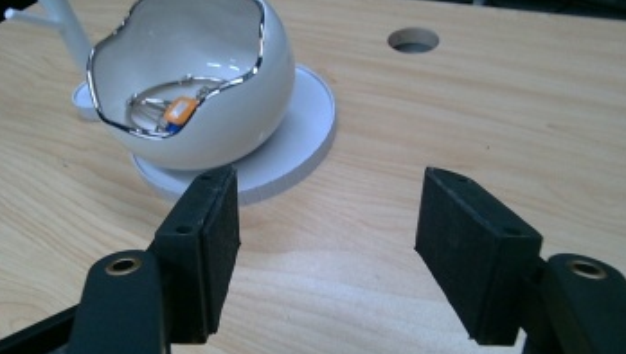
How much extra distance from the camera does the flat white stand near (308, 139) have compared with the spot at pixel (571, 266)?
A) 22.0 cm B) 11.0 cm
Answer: A)
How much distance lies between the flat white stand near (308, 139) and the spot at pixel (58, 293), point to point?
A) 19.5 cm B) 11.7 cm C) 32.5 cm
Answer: A)
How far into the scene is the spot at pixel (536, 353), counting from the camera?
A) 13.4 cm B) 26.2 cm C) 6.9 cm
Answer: C)
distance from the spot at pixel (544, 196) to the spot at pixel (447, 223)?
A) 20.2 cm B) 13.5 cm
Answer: A)
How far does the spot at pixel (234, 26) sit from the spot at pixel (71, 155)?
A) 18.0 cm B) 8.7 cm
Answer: A)
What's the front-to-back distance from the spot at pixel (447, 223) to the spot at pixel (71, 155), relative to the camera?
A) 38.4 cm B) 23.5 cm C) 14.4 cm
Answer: B)
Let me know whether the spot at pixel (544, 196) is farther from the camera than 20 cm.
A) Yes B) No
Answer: A)
